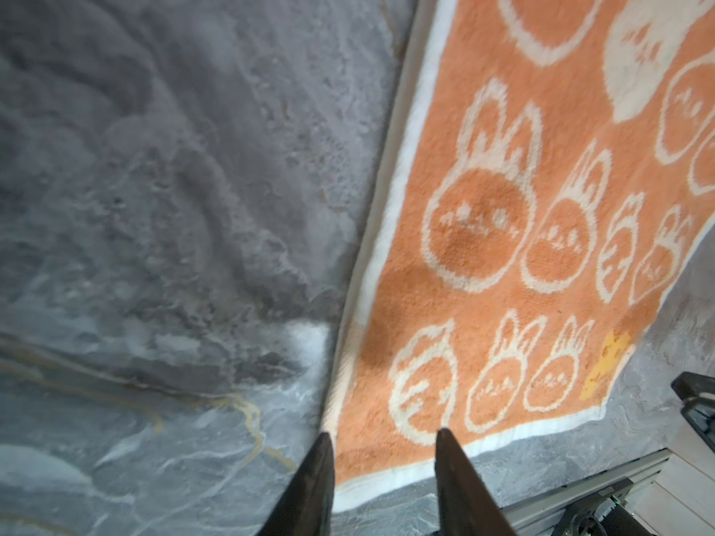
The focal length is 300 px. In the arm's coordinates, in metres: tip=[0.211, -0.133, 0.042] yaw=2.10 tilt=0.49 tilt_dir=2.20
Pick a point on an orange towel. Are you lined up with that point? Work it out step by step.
Orange towel: pixel (587, 121)
Spot straight below the gripper: (347, 388)
Error right in the image ~ 0.104 m
Error up in the image ~ 0.089 m
Image right, in the arm's axes = (cos(yaw), sin(yaw)) = (cos(2.10), sin(2.10)) = (-0.505, 0.863)
Image up, in the arm's axes = (-sin(yaw), cos(yaw)) = (-0.863, -0.505)
Move = error right * image right + error up * image up = 0.104 * (-0.505, 0.863) + 0.089 * (-0.863, -0.505) = (-0.129, 0.045) m
New position = tip + move = (0.211, -0.133) + (-0.129, 0.045) = (0.082, -0.088) m
Length of the move = sqrt((-0.129)**2 + 0.045**2) = 0.137 m
Lined up (within 0.02 m)? 0.137 >= 0.02, so no
